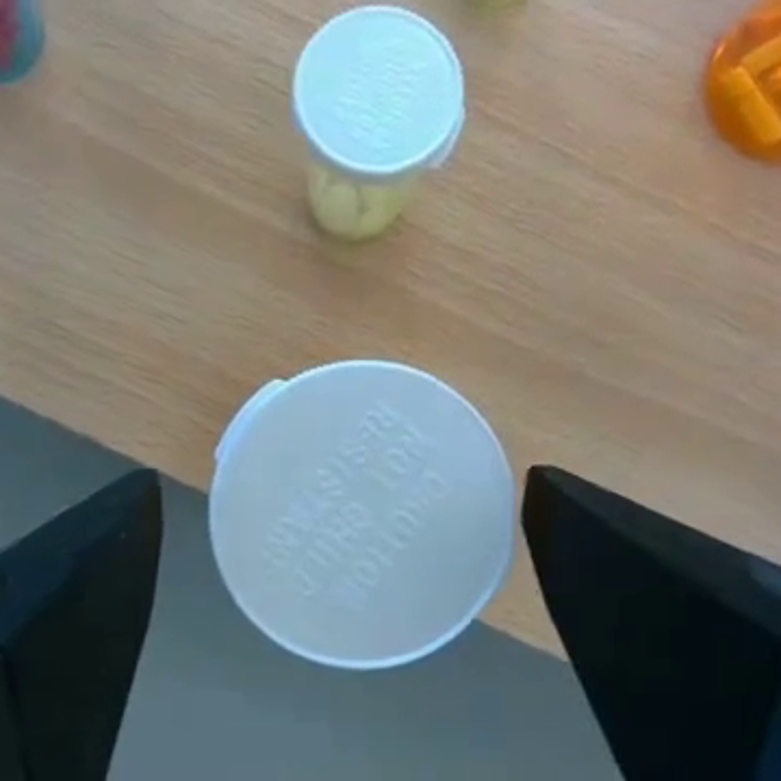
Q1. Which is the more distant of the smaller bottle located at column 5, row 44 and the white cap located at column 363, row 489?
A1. The smaller bottle.

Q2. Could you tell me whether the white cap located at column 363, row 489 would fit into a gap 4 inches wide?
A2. Yes.

